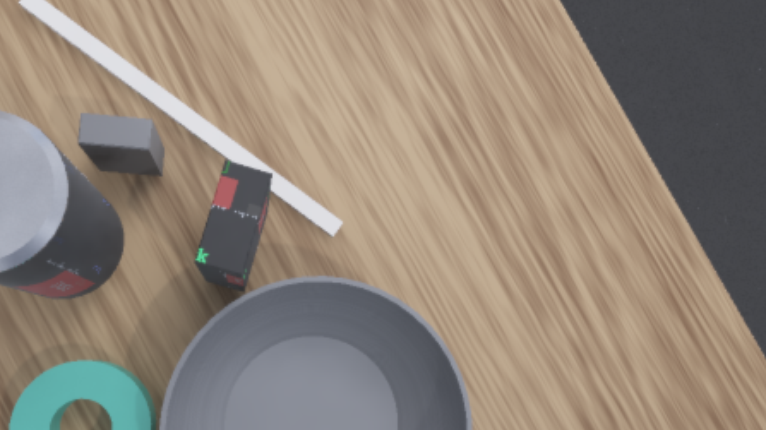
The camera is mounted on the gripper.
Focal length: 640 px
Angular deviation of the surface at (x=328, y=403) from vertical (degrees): 90
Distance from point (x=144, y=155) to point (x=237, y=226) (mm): 79
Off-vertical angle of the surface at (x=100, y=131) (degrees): 90
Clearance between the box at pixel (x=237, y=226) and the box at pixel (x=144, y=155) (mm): 42
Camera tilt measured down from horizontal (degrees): 73
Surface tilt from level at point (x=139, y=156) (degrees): 89
